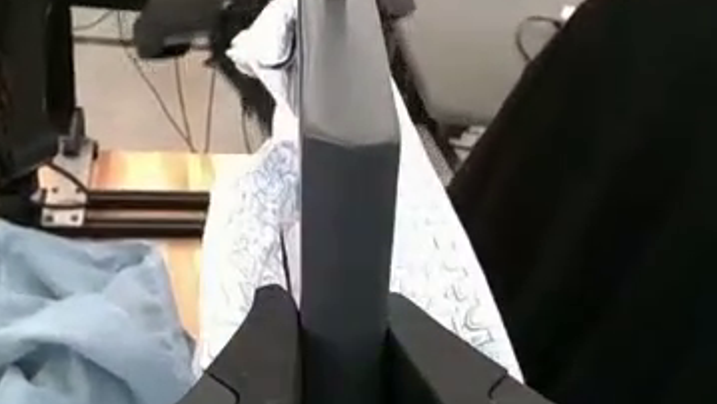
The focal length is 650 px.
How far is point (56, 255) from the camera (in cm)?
74.5
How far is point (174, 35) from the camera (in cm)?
36.6
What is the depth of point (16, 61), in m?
0.66
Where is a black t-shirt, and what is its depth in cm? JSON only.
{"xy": [712, 313], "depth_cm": 38.2}
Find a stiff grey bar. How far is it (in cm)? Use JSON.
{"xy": [344, 91], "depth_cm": 8.5}
